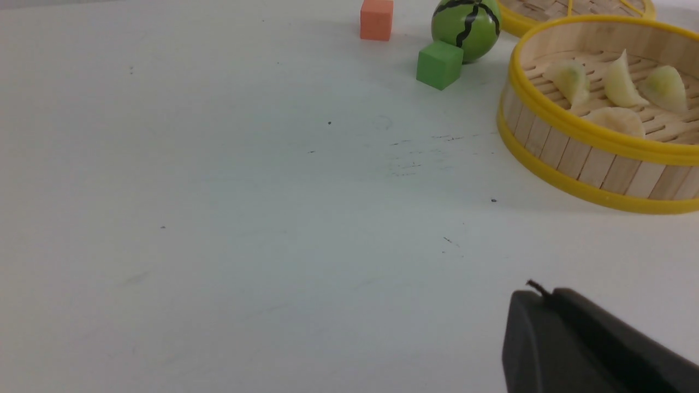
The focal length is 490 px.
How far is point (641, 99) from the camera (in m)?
0.443
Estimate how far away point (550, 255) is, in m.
0.368
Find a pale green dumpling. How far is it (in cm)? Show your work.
Position in the image: (564, 72)
Opposite edges: (555, 62), (588, 99)
Apparent size = √((588 - 555)² + (99 - 62)²) = 50 px
Physical size ≈ 4.8 cm
Depth = focal length · physical size / apparent size = 490 · 4.8 / 50 = 47.0 cm
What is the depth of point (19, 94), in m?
0.521
